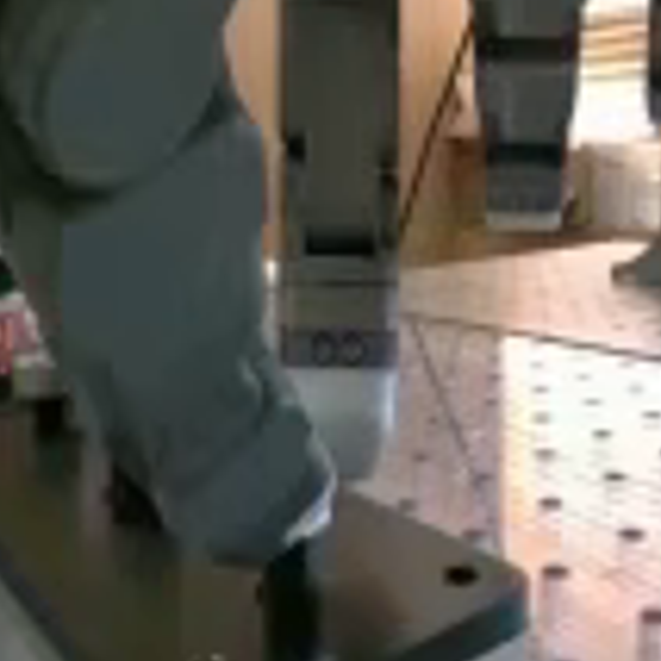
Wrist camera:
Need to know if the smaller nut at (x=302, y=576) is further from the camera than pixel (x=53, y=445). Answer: nope
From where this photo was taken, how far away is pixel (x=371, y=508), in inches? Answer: 7.4 in
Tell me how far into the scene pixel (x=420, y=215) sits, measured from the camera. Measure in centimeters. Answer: 346.1 cm
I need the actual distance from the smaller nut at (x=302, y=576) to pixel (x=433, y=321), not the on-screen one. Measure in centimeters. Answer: 30.8 cm
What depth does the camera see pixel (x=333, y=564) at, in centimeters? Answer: 16.1 cm
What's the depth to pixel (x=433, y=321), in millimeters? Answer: 450 mm
